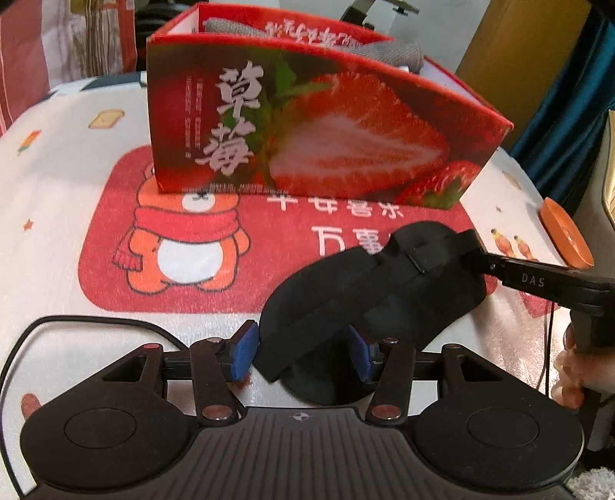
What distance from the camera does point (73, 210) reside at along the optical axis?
18.2 centimetres

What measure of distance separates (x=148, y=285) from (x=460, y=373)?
178mm

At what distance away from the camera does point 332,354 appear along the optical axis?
15.9 centimetres

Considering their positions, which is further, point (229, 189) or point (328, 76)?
point (229, 189)

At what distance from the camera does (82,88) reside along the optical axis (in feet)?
0.987

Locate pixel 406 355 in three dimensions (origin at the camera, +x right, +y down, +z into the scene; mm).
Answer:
(36, 33, 91)

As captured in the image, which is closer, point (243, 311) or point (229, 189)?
point (243, 311)

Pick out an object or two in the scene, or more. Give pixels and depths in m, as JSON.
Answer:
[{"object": "black eye mask", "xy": [369, 292], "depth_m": 0.190}, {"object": "counter", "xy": [57, 200], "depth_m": 0.181}, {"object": "strawberry box", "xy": [307, 127], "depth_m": 0.187}]

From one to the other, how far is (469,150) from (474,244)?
0.088 m

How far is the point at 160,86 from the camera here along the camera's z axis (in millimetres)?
138

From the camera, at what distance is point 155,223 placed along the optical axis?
19.7 centimetres

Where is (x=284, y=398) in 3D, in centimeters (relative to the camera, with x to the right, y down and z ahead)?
(-1.0, 7.9, 15.1)

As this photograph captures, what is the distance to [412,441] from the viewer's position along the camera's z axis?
50mm

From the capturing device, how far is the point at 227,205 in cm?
22.2

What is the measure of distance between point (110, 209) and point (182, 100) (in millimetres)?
108

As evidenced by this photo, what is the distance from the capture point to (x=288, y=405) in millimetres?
149

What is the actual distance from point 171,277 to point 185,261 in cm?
1.6

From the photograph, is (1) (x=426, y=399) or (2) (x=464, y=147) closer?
(1) (x=426, y=399)
